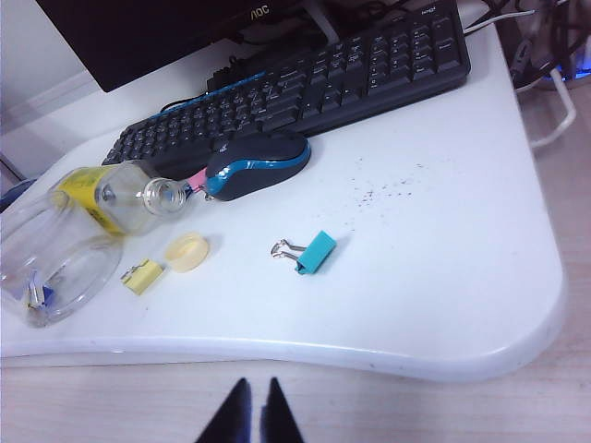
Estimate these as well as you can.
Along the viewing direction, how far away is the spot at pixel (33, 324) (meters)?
0.351 meters.
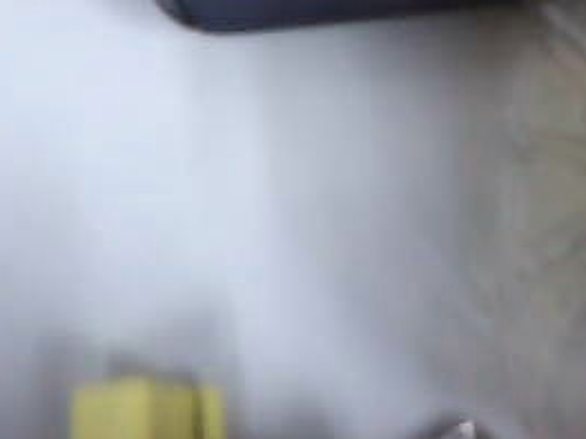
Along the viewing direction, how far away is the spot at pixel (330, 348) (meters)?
0.123 meters.
